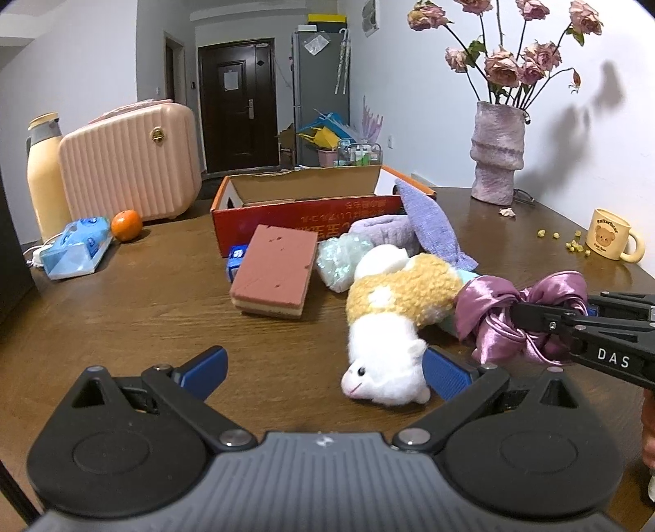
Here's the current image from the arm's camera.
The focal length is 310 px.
If you measured straight from the point at <179, 339> to the point at <177, 33> with a ruler, what would you get? Roughly is fine.
4234 mm
If you measured straight from the point at <319, 294> to the point at <552, 163> with a ruler, what would you get? Roughly is fine.
750 mm
If you measured straight from the point at <277, 88> to the point at <145, 172> with a ruler, what would you get? Roughly is fine.
4421 mm
Where along the depth axis is the point at <319, 294>, counting from the camera? Roughly is fine.
334 mm
How far does the camera sit from the point at <177, 33>? Roughly is fine.
2605 mm
The point at <179, 339> nearer to the lens than the point at <552, 163>? (yes/no)
Yes
